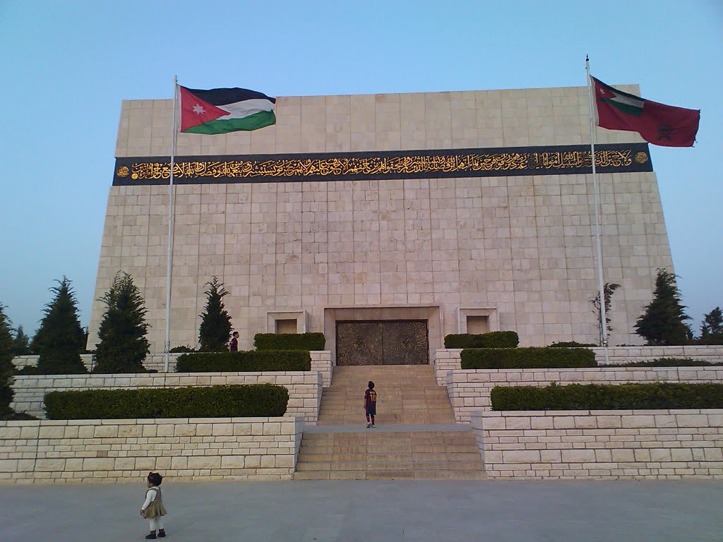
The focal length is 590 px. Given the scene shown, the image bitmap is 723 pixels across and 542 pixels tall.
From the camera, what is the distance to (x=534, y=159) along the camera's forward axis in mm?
23734

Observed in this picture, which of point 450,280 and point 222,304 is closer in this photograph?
point 222,304

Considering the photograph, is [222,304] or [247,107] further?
[222,304]

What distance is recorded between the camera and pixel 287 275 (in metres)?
23.0

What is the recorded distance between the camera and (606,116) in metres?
16.1

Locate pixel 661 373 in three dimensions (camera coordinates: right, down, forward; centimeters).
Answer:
(753, 258, 1471)

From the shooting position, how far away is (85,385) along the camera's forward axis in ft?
48.2

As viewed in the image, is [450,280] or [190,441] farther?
[450,280]

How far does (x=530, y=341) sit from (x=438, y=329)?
346cm

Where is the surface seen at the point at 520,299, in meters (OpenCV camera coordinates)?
(6.08, 1.10, 22.45)

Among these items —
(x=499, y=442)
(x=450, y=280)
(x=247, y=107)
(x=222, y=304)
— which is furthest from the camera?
(x=450, y=280)

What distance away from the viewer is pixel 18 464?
36.0ft

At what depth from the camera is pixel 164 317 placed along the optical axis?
22.7 meters

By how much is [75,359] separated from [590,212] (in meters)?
18.9

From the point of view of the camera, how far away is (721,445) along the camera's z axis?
1060 centimetres

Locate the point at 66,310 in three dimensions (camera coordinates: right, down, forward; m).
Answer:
(-8.41, 1.14, 16.72)

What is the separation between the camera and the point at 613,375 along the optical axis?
47.8ft

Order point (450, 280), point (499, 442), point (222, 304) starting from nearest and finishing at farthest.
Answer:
1. point (499, 442)
2. point (222, 304)
3. point (450, 280)

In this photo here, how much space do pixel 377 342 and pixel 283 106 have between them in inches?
416

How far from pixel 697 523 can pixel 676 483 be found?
10.3 ft

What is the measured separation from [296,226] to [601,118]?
1203 cm

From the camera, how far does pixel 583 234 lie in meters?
22.9

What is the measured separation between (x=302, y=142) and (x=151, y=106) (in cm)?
667
